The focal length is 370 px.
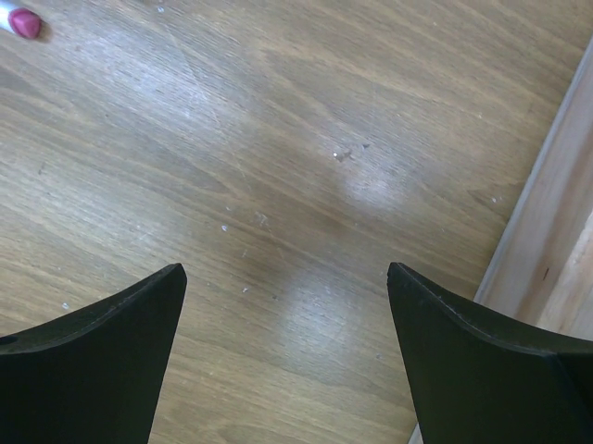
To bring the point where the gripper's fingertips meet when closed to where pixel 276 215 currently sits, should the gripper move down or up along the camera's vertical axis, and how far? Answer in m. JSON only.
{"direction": "up", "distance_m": 0.024}

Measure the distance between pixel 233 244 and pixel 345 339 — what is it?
0.288 feet

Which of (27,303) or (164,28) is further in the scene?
(27,303)

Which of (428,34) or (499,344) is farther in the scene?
(428,34)

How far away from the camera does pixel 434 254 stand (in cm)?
20.9

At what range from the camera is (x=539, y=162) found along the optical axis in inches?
7.76

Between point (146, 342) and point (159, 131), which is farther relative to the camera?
point (159, 131)

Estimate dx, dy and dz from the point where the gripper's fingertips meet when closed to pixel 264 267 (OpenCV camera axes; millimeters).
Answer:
(-13, 5, 58)

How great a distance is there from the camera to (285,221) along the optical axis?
202 millimetres

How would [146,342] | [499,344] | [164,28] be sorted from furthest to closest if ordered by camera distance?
[164,28], [146,342], [499,344]

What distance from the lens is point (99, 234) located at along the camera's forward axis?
0.200 meters

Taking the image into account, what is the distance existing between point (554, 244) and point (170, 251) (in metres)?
0.195

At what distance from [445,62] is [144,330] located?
0.615 ft

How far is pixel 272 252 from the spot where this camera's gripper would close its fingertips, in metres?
0.057

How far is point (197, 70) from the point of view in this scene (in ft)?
0.607

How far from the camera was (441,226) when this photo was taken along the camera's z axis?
206 mm

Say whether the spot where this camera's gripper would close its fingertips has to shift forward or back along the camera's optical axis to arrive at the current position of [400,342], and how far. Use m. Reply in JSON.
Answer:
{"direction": "back", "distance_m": 0.018}

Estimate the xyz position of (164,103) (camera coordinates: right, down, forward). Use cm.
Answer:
(-7.0, -6.3, 18.7)

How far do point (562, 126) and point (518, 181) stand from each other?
0.113 feet

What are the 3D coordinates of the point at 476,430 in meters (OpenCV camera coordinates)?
(0.037, 0.044, 0.076)

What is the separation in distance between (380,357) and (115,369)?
0.166 m

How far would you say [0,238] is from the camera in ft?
0.649

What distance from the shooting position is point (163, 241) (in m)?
0.202

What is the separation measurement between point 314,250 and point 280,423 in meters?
0.115

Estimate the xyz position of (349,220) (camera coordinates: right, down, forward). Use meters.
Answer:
(0.028, -0.002, 0.204)

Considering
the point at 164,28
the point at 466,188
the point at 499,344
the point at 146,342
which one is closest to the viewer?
the point at 499,344

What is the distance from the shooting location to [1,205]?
194 millimetres
